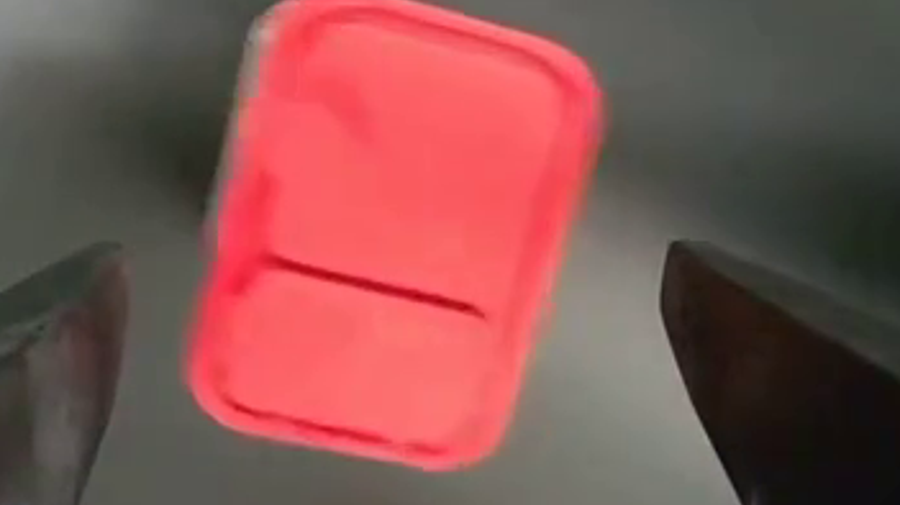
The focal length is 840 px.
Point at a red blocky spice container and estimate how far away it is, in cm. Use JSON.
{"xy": [419, 124], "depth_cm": 11.4}
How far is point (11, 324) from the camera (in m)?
0.081
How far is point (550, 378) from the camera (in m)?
0.211
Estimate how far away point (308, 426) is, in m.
0.119
